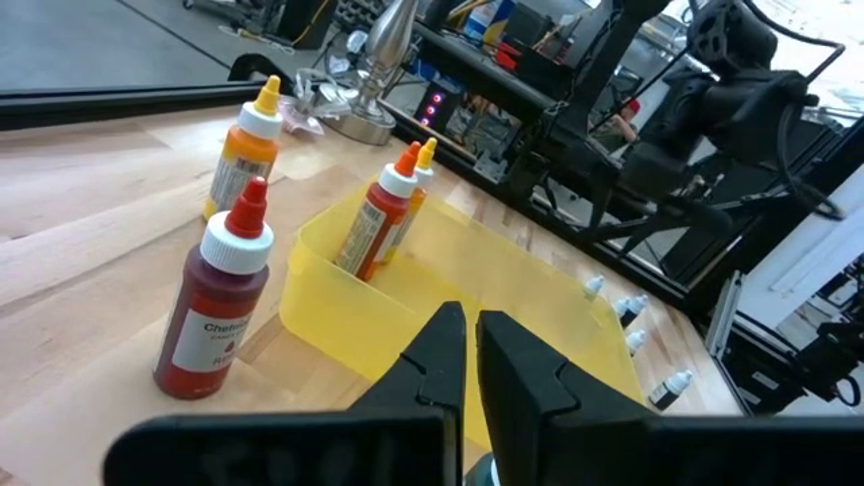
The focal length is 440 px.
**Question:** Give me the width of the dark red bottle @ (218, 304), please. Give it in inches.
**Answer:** 1.3 inches.

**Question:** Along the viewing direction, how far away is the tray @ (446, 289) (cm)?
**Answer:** 44.5 centimetres.

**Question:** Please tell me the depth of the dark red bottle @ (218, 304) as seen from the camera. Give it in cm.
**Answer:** 19.3 centimetres.

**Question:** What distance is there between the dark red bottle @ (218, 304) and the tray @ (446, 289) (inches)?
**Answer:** 10.8 inches.

